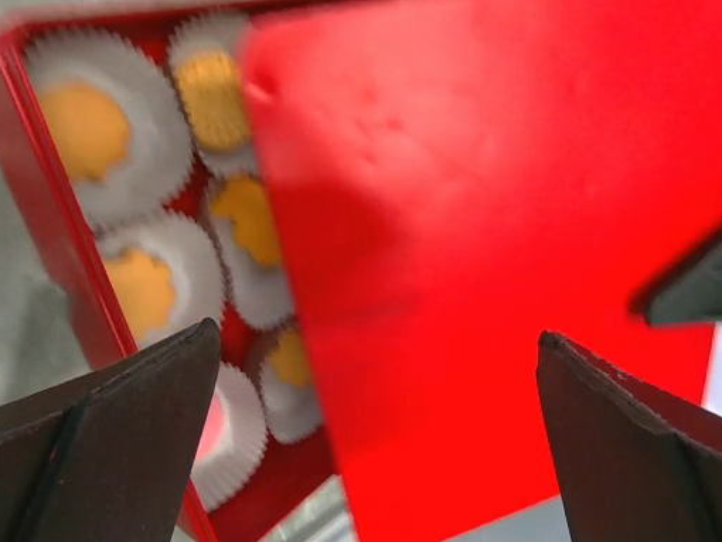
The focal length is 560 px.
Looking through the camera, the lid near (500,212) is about 20.8 cm away.
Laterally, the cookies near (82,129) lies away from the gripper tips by 12.6 cm left.
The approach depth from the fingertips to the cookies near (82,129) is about 10.7 cm.
